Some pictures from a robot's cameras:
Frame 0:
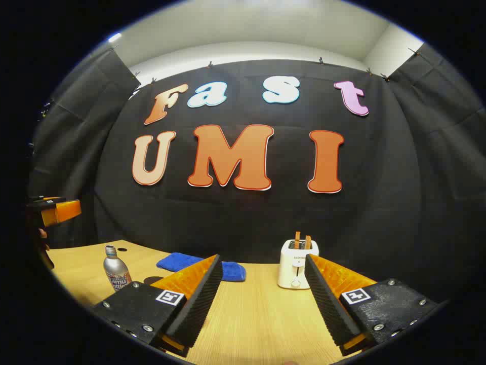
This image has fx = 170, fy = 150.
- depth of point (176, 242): 0.662 m
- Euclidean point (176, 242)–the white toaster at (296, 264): 0.547 m
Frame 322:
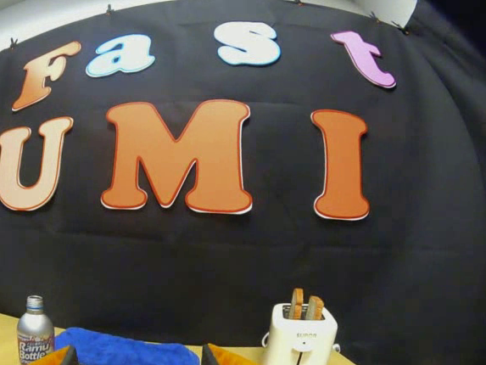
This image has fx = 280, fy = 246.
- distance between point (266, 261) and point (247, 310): 0.136 m
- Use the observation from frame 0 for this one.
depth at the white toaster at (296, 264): 0.366 m
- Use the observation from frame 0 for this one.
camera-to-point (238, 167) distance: 0.656 m
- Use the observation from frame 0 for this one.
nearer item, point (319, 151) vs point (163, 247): point (319, 151)
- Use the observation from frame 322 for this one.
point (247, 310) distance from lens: 0.557 m
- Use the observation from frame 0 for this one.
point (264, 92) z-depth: 0.722 m
